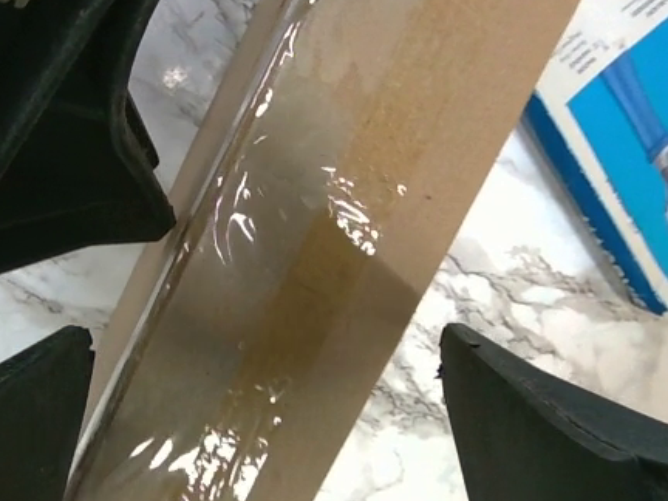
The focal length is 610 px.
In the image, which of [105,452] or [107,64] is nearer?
[107,64]

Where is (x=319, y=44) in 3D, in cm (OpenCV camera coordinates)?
(-0.3, -4.7, 13.8)

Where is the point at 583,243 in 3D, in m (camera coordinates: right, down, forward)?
(0.154, -0.004, 0.386)

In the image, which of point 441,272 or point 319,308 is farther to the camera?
point 441,272

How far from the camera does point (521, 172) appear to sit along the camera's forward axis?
36.5 cm

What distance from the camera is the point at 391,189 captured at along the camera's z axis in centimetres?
14.8

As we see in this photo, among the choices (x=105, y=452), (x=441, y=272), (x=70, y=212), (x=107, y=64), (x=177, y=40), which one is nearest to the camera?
(x=107, y=64)

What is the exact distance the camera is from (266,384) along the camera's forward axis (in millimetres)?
150

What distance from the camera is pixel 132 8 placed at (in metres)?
0.10

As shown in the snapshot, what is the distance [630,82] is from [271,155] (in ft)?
0.90

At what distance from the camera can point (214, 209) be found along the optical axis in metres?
0.14

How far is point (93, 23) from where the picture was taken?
95mm

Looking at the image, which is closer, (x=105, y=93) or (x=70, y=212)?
(x=105, y=93)

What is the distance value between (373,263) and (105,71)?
0.07 m

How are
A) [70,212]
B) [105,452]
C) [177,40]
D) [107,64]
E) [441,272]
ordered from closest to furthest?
1. [107,64]
2. [105,452]
3. [70,212]
4. [177,40]
5. [441,272]

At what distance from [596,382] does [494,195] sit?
0.15 meters

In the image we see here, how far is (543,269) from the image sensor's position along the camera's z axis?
383mm

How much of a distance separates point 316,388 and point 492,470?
5.1 cm

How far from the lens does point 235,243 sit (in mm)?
142

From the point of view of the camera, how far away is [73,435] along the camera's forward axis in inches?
5.05

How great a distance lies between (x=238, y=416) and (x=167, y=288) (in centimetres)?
3.7

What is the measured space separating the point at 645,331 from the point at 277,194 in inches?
13.98

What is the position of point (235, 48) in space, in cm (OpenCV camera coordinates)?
(-5.0, -10.3, 30.8)
